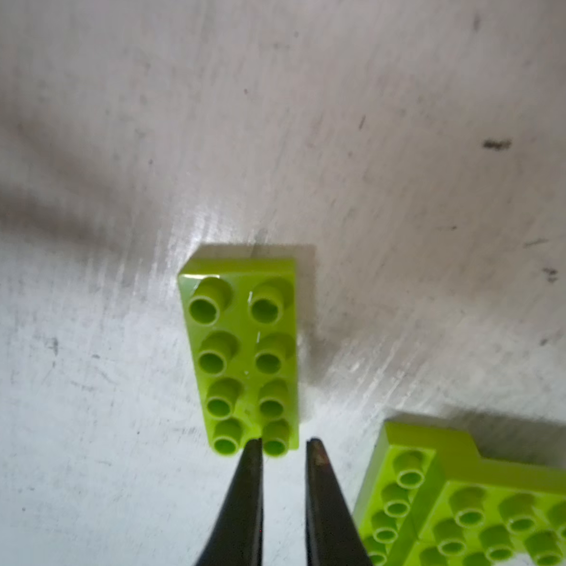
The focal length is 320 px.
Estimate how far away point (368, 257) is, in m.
0.094
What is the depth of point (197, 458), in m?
0.130
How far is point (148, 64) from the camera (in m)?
0.075
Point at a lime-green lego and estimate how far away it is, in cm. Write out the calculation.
Location: (237, 293)
Opposite edges: (193, 358), (296, 356)
Size in the image = sqrt((296 - 193)^2 + (358 - 356)^2) = 103 px
Real size: about 3.1 cm
Depth = focal length * real size / size in the image = 320 * 3.1 / 103 = 9.6 cm
